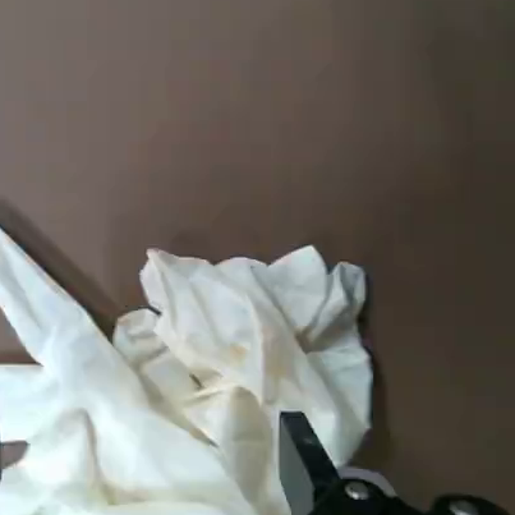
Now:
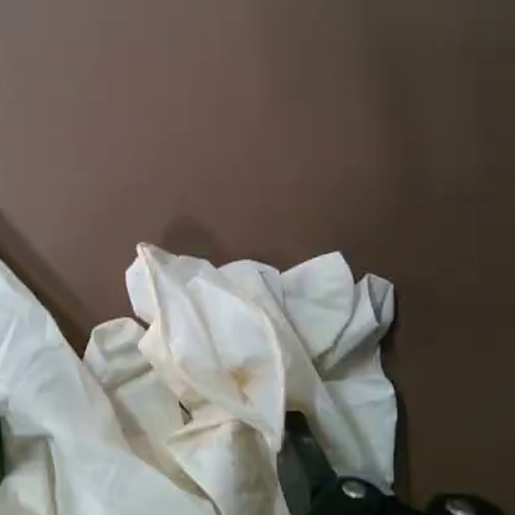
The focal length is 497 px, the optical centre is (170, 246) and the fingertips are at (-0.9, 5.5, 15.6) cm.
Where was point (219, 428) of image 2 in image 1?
[222, 393]
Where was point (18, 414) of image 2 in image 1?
[66, 390]
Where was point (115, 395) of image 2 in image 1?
[140, 370]
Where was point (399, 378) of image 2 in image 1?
[374, 347]
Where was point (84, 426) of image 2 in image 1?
[117, 396]
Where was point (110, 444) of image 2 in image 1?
[137, 409]
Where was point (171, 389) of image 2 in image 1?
[184, 363]
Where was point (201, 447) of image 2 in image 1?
[209, 408]
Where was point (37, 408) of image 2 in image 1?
[80, 384]
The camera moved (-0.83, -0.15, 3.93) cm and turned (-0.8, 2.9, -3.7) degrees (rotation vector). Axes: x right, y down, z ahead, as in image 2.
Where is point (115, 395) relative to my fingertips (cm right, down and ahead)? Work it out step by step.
Same point in image 1: (140, 370)
Lens distortion: small
Corrected for the turn = (140, 370) rotated by (0.8, -2.9, 3.7) degrees = (107, 360)
Disparity in y = 360 - 395 = -35 px
Pixels from centre = 360 - 246 = 114 px
Depth = (focal length · move down - pixels from centre · move ahead) / disparity = (497 · (-0.15) - 114 · 3.93) / (-35) = (-74.55 - 448.02) / (-35) = -522.57 / (-35) = 14.9 cm
Right of the camera = (x - centre x) · depth / focal length = (115 - 170) · 14.9 / 497 = -1.6 cm
Down from the camera = (y - centre y) · depth / focal length = (395 - 246) · 14.9 / 497 = 4.5 cm
From the fingertips = (right, down, depth) - fingertips = (-1.6, 4.5, 14.9) - (-0.9, 5.5, 15.6) = (-0.7, -1.0, -0.7) cm
Would the fingertips close on that exact spot? maybe
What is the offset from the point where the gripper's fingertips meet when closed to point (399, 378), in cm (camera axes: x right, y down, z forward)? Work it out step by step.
Same point in image 1: (374, 347)
Lens distortion: small
Corrected for the turn = (374, 347) rotated by (0.8, -2.9, 3.7) degrees = (338, 350)
Disparity in x = 338 - 399 = -61 px
Pixels from centre = 338 - 170 = 168 px
Depth = (focal length · move right - pixels from centre · move ahead) / disparity = (497 · (-0.83) - 168 · 3.93) / (-61) = (-412.51 - 660.24) / (-61) = -1072.75 / (-61) = 17.6 cm
Right of the camera = (x - centre x) · depth / focal length = (399 - 170) · 17.6 / 497 = 8.1 cm
Down from the camera = (y - centre y) · depth / focal length = (378 - 246) · 17.6 / 497 = 4.7 cm
From the fingertips = (right, down, depth) - fingertips = (8.1, 4.7, 17.6) - (-0.9, 5.5, 15.6) = (9.0, -0.8, 2.0) cm
Would the fingertips close on that exact spot? no
